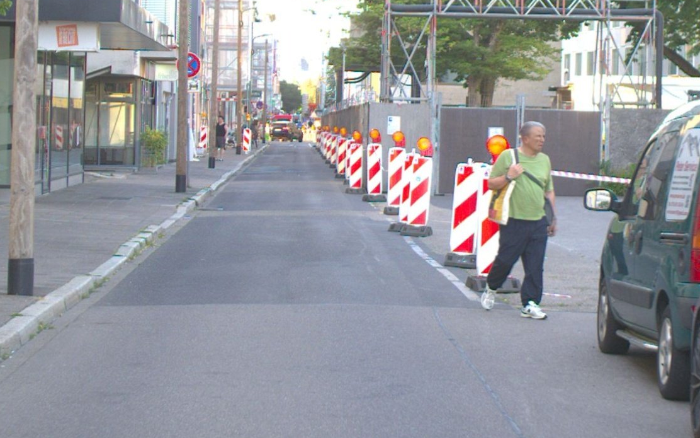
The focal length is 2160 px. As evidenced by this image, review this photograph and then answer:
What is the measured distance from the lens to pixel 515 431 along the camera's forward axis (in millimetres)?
11041

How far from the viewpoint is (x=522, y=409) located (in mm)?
11962

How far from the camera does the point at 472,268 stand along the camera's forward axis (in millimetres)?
24722

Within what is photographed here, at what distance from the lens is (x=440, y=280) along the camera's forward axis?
21792 mm

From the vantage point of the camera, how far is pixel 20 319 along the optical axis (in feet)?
53.2

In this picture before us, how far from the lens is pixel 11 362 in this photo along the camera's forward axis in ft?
45.4

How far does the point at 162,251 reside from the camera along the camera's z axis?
26.8m
